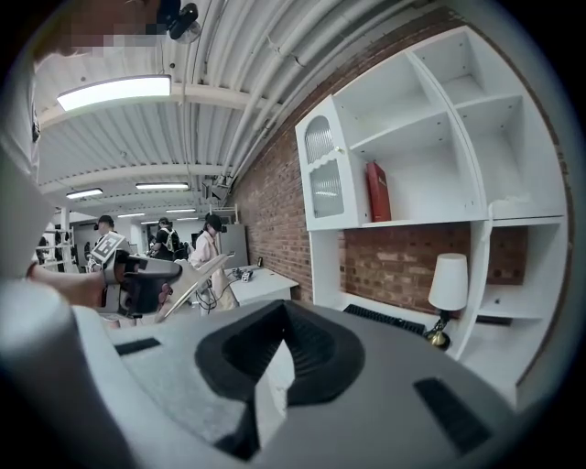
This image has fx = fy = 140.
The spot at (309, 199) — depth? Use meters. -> 0.699 meters.
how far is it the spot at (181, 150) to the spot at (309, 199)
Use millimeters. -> 2762 millimeters.
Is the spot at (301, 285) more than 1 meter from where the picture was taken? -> Yes.
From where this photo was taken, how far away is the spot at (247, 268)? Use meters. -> 2.059 meters.
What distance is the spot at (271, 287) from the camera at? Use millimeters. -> 1303 millimeters.
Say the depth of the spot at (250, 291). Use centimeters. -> 121.2 centimeters.
